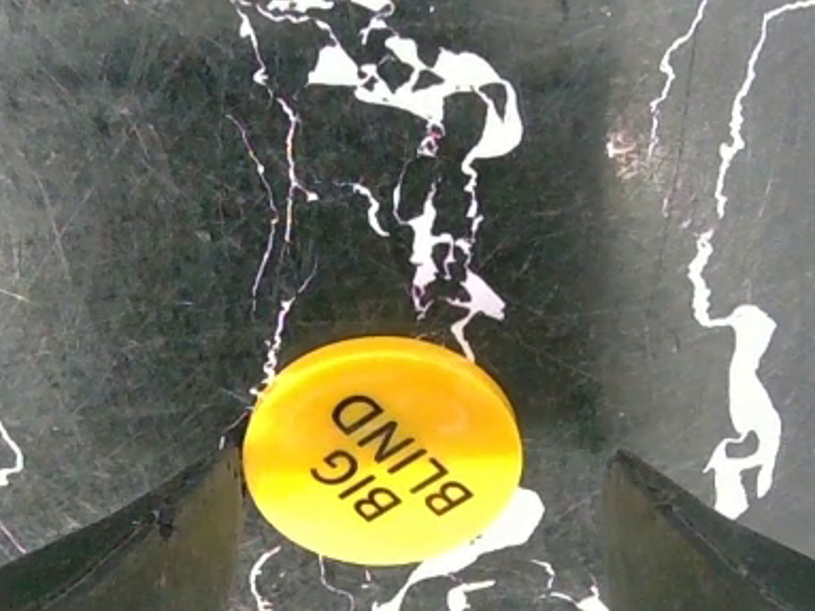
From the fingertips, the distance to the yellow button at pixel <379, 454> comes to 0.4 in.
